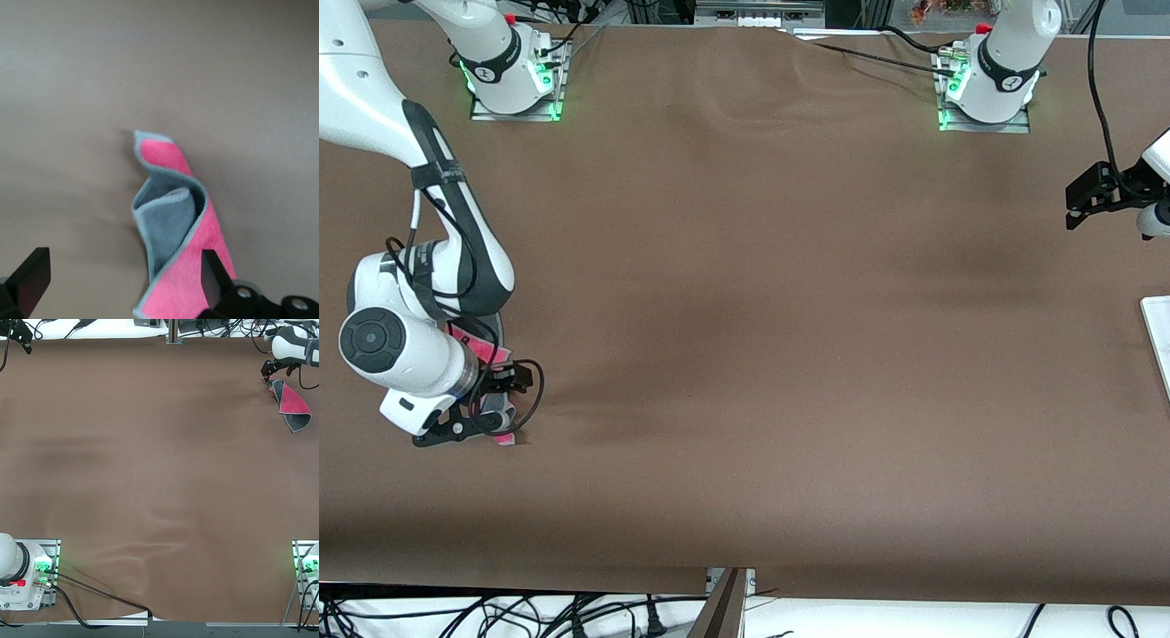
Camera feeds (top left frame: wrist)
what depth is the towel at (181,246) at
Around 8.5 inches.
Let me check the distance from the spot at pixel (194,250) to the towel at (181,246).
Around 0.5 inches.
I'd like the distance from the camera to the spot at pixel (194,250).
Around 8.5 inches.
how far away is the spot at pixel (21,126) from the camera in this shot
Around 8.3 inches.
